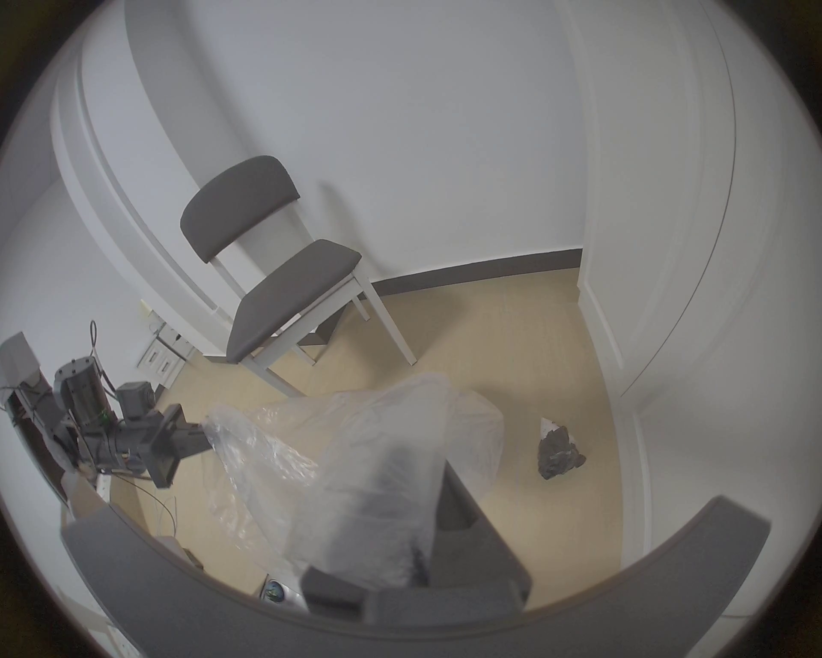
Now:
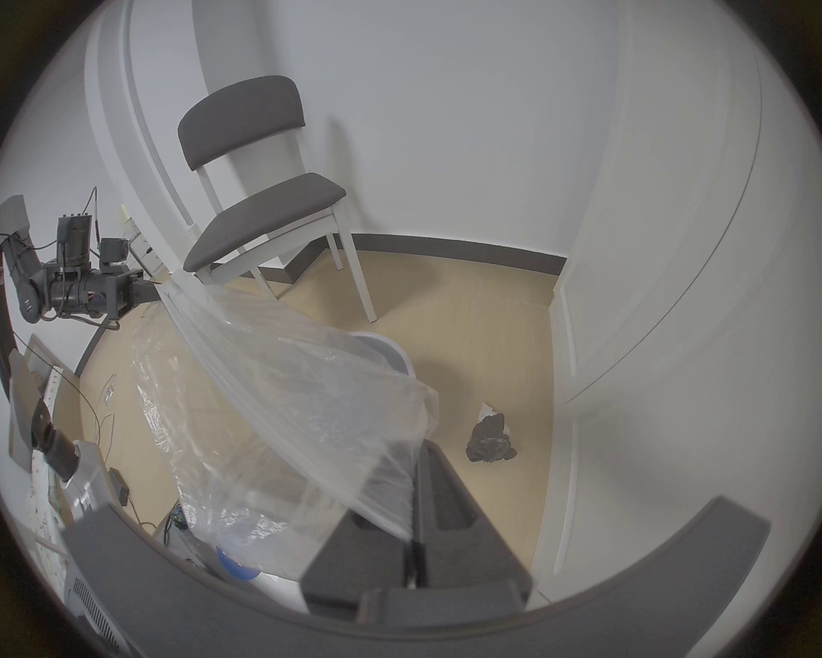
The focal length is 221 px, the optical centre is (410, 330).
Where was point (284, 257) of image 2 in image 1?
[315, 324]
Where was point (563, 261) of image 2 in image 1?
[579, 253]
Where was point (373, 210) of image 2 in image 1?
[384, 257]
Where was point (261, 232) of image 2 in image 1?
[294, 312]
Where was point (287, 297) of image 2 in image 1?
[324, 358]
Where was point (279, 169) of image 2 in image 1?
[286, 241]
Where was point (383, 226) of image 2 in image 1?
[397, 269]
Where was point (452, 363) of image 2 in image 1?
[501, 385]
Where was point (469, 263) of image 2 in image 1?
[489, 281]
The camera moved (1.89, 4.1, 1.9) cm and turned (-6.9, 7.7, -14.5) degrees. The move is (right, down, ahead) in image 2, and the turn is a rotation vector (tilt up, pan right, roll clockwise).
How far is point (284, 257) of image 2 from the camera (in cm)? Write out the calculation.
Match in image 1: (315, 324)
Lens distortion: too large to triangulate
Estimated depth ~ 85.8 cm
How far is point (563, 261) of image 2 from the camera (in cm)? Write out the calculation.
Match in image 1: (579, 253)
Lens distortion: too large to triangulate
Estimated depth ~ 74.9 cm
